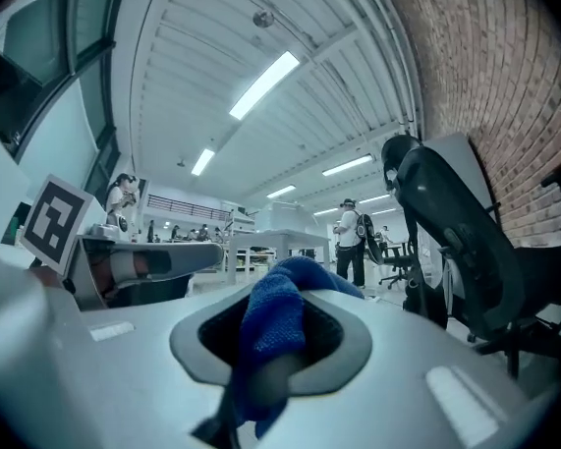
> Guess how far the blue cloth at <281, 326> is from the lens. Report lengths in m.
0.07
> For this image, determine the depth of the spot at pixel <187, 123>. Report lengths in m.
2.09
> Calculate the distance from the blue cloth at <281, 326> to the spot at pixel <187, 123>. Report lengths in m.
3.26
> For my depth test, please say which of the spot at pixel <393, 165> and the spot at pixel <210, 106> is the farther object.
spot at pixel <210, 106>
